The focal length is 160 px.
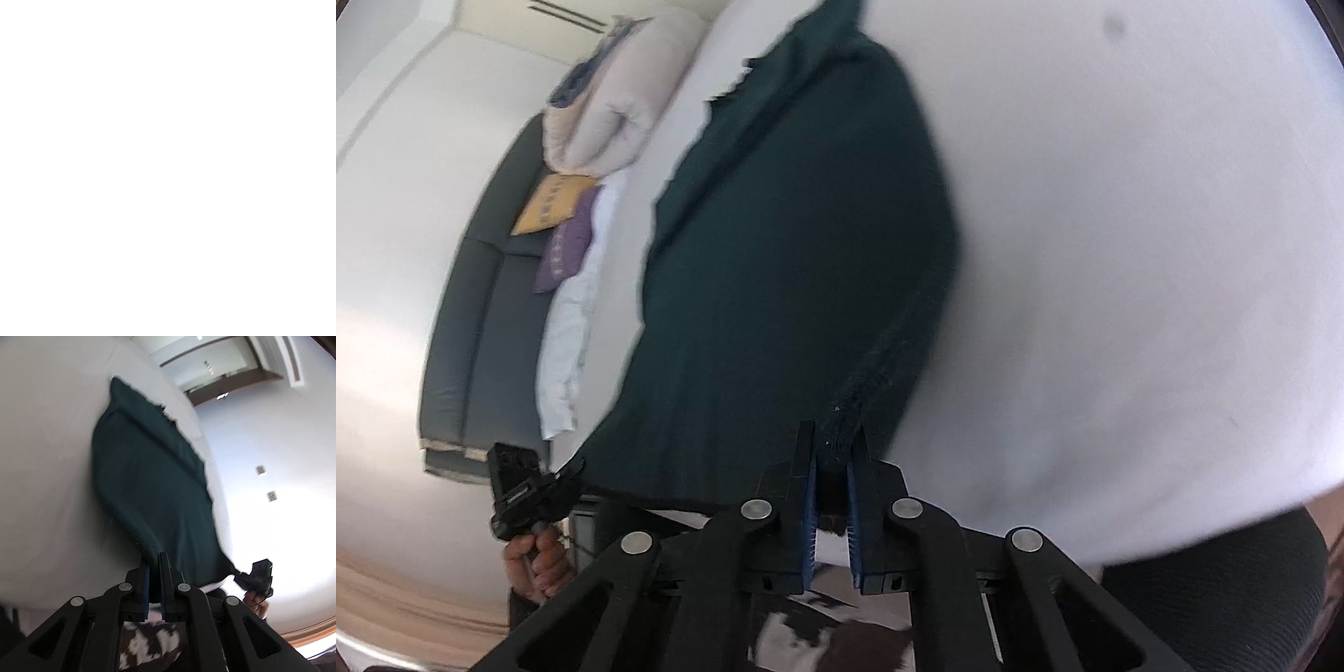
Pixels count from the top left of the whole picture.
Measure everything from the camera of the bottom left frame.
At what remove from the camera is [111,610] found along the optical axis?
0.190ft

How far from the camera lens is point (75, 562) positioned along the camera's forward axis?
0.15 m

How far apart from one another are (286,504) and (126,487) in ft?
5.34

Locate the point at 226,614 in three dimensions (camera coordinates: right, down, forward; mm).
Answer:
(32, 55, 63)

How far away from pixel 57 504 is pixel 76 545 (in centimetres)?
5.3

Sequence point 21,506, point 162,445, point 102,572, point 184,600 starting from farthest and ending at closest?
point 162,445
point 102,572
point 21,506
point 184,600

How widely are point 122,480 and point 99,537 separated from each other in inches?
3.53

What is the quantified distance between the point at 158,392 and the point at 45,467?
0.65 meters

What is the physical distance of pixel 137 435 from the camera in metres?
0.30

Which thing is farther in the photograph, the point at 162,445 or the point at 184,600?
the point at 162,445

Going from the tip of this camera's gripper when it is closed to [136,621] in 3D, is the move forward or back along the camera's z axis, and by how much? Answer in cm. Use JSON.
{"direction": "back", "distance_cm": 6.1}

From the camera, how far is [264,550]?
131.1 centimetres

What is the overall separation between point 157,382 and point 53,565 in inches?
35.43

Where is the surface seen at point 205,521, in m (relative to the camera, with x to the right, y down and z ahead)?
(0.107, 0.049, 0.440)

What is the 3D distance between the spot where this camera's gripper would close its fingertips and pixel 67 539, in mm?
100

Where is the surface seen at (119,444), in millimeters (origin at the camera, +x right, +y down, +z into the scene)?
(-80, -102, 249)

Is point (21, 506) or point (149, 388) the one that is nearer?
point (21, 506)

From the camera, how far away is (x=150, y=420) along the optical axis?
356 mm

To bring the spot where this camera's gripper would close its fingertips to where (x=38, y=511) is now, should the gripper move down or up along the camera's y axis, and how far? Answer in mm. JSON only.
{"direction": "up", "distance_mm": 37}

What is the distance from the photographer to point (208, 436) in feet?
5.86

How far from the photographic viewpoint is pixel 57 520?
143 mm

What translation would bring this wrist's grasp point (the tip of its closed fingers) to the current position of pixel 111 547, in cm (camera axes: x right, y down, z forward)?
(-6.0, 1.4, 6.2)

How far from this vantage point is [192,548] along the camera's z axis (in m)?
0.33

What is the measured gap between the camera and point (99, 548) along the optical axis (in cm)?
17.6

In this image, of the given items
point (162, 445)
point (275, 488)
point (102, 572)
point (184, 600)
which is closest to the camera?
point (184, 600)

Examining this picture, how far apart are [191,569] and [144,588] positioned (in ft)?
0.81

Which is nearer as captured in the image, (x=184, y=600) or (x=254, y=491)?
(x=184, y=600)
